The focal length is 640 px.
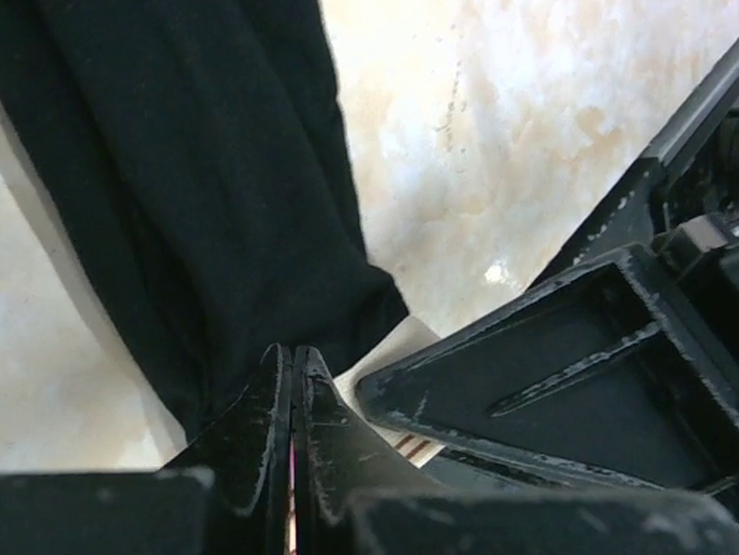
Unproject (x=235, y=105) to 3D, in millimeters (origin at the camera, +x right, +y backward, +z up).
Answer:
(-34, -161, 44)

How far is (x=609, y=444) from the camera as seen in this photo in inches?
6.76

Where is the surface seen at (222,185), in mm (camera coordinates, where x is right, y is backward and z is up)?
(-37, -159, 23)

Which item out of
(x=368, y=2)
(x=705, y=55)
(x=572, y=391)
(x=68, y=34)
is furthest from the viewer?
(x=705, y=55)

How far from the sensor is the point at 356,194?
204 millimetres

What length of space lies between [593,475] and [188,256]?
0.374 ft

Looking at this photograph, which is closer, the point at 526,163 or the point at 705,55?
the point at 526,163

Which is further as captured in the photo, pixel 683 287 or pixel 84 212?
pixel 683 287

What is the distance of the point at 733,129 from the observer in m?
0.41

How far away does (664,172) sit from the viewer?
1.252ft

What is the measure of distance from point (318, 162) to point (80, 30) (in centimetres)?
7.5

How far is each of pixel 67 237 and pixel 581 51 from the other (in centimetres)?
25.1

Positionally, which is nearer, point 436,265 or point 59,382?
point 59,382

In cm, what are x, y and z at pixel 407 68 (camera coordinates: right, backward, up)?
(1.2, -21.7, 7.0)

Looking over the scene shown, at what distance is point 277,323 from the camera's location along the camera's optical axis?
0.17m

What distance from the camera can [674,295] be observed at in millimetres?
174

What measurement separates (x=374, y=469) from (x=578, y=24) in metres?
0.27

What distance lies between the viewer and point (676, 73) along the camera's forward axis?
38.8cm

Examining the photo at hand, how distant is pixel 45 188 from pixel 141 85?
0.03 m

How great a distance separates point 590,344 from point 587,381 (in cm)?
1.0

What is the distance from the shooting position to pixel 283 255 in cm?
17.4

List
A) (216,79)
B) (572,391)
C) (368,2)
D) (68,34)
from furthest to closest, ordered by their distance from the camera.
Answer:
1. (368,2)
2. (572,391)
3. (216,79)
4. (68,34)

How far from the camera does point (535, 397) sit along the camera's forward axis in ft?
0.58
